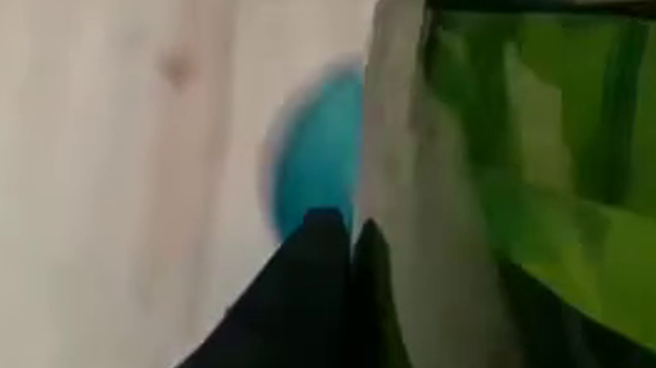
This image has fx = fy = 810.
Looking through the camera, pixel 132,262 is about 15.4 inches away.
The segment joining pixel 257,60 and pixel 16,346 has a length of 7.3 inches.
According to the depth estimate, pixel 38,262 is 15.3 inches from the camera.
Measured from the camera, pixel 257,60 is 16.9 inches away.
